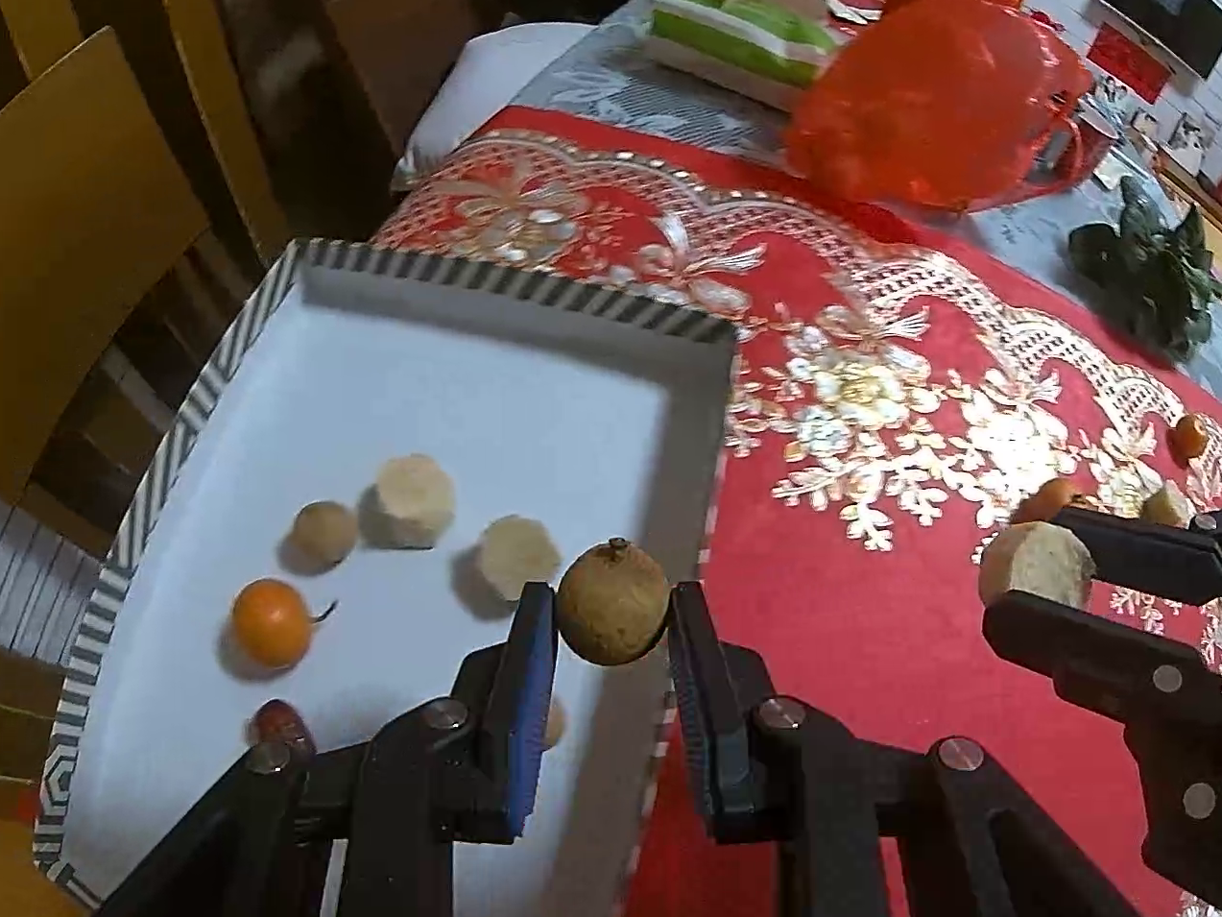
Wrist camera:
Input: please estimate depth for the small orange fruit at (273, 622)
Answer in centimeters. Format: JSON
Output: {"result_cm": 18}
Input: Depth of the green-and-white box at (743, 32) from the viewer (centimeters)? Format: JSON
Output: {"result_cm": 38}
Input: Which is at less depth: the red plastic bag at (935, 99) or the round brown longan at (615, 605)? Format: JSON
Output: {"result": "round brown longan"}
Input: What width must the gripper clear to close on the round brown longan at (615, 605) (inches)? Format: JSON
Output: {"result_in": 1}
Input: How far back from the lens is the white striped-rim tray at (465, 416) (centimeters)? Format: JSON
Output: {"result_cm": 26}
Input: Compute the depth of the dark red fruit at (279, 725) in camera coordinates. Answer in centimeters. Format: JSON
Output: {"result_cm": 17}
